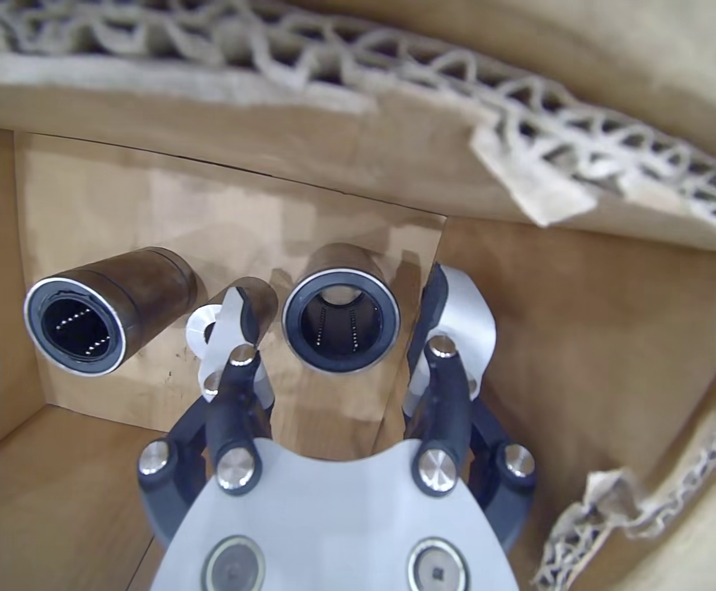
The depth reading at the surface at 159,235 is 0.17m.
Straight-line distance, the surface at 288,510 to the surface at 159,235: 0.18m.
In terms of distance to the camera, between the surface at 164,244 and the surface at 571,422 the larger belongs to the surface at 164,244.
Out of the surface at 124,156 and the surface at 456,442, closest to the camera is the surface at 456,442.
